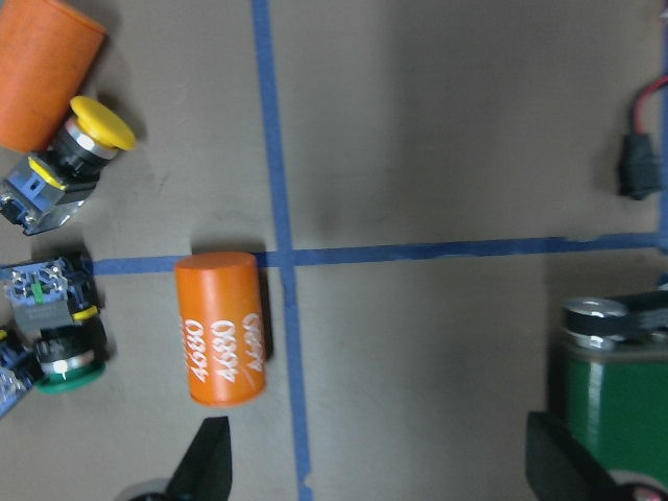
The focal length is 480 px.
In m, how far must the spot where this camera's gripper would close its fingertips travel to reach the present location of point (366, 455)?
0.188

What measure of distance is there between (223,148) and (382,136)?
0.095m

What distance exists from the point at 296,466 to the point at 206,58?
0.879 feet

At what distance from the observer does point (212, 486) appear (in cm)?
12.6

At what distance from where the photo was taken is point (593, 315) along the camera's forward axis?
0.240 meters

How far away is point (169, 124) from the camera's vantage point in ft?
0.947

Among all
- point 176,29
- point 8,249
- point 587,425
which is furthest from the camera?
point 8,249

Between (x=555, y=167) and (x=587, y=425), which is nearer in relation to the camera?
(x=587, y=425)

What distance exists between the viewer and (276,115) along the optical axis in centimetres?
28.7

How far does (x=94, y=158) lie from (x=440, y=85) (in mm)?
201

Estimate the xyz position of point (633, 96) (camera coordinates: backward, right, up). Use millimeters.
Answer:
(-287, 176, 93)

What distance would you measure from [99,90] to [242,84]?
8.5 centimetres

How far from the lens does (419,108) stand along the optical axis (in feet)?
0.942

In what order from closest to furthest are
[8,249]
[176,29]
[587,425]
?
[587,425] → [176,29] → [8,249]

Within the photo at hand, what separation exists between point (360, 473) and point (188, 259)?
0.186m

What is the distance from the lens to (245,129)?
0.289m

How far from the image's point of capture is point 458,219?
0.299 metres

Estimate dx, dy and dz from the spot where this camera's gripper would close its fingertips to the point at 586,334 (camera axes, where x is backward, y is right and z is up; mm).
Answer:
(-82, 112, 16)

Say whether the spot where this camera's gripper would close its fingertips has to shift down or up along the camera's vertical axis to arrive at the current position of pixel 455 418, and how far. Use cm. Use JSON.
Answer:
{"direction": "down", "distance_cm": 5.3}

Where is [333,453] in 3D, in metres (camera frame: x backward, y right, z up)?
(-0.329, -0.002, -0.137)

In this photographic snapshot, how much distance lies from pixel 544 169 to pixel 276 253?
0.566ft

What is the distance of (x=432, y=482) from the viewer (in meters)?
0.333

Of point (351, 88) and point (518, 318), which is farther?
point (518, 318)

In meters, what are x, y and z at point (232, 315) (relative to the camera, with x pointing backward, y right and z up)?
(-0.271, -0.059, -0.035)

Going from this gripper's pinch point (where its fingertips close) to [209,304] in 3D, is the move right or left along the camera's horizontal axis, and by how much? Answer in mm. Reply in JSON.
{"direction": "left", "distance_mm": 83}

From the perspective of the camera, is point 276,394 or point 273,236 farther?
point 276,394

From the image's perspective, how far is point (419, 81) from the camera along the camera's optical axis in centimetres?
28.4
